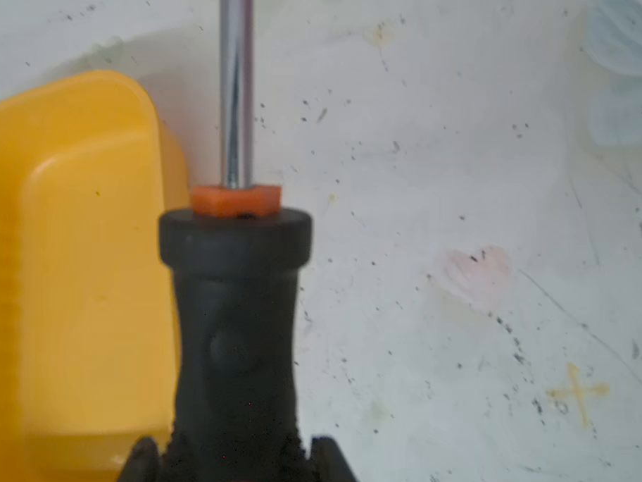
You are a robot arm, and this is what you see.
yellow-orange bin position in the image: (42, 304)
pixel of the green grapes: green grapes not found
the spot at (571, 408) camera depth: 0.260m
